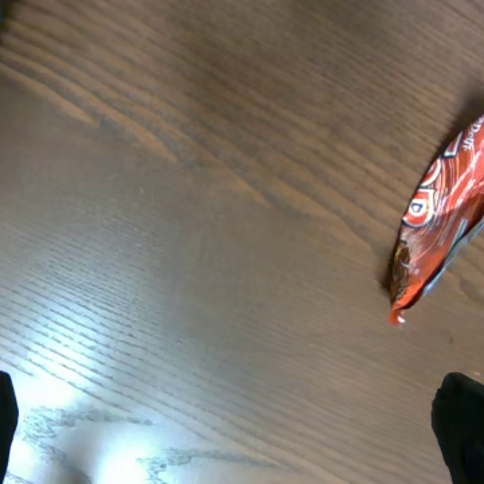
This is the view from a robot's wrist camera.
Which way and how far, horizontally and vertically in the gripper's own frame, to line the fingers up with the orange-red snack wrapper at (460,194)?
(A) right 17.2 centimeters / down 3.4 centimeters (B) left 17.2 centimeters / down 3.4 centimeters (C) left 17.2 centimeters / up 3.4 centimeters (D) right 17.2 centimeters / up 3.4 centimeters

A

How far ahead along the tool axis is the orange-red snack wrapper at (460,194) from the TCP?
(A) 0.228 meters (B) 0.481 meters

A

